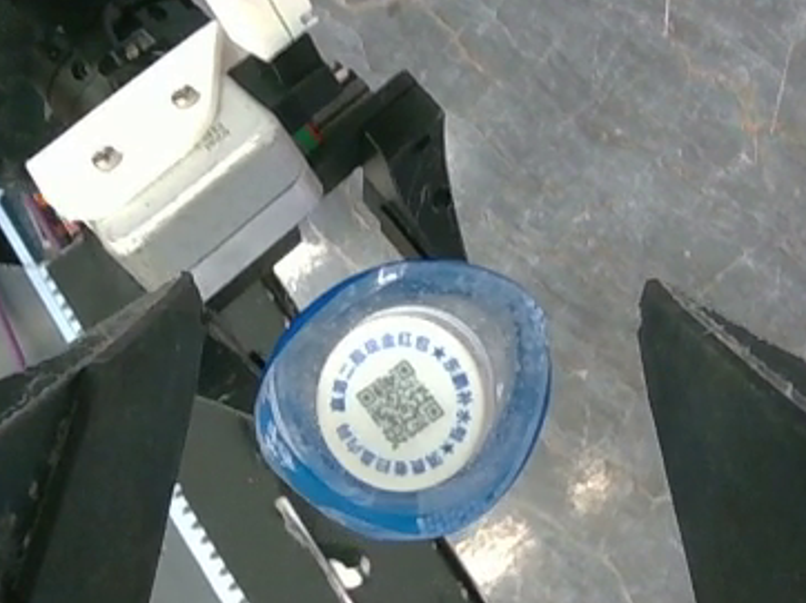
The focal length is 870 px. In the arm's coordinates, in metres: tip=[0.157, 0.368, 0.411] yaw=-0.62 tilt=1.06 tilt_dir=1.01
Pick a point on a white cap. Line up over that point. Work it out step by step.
White cap: at (408, 403)
Spot straight below the gripper: (419, 299)
Gap right in the picture ≈ -0.001 m
Gap up in the picture ≈ -0.017 m
Picture right, in the arm's axes = (cos(yaw), sin(yaw)) = (cos(-0.62), sin(-0.62)) = (0.814, -0.581)
Picture up, in the arm's axes = (-sin(yaw), cos(yaw)) = (0.581, 0.814)
Move = gap right · picture right + gap up · picture up = -0.001 · (0.814, -0.581) + (-0.017) · (0.581, 0.814) = (-0.011, -0.013) m
Goal = tip + move = (0.157, 0.368) + (-0.011, -0.013) = (0.146, 0.355) m
Length of the move = √((-0.011)² + (-0.013)²) = 0.017 m
Lined up before moving (within 0.02 m)? 0.017 < 0.02, so yes
